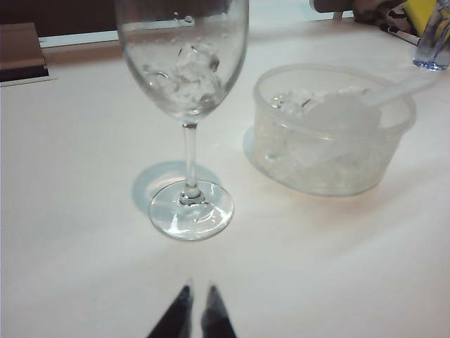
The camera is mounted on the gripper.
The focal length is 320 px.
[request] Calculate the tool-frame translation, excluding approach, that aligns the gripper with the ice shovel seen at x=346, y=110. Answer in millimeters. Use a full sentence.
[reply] In the gripper frame, pointing the fingers straight at the ice shovel seen at x=346, y=110 calls for a shift of 129 mm to the right and 30 mm down.
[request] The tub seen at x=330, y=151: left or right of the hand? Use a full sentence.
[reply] For alignment with the tub seen at x=330, y=151, the direction of travel is right.
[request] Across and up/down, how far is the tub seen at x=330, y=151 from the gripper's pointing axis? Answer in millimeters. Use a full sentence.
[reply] To line the gripper up with the tub seen at x=330, y=151 in its own frame, it should move 93 mm to the right and 40 mm down.
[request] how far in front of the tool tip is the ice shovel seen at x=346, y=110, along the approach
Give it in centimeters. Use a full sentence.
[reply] To be level with the ice shovel seen at x=346, y=110, the gripper must still advance 26.3 cm.
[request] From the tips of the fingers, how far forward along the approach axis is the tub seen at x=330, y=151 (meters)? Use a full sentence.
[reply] The approach depth from the fingertips to the tub seen at x=330, y=151 is about 0.184 m.
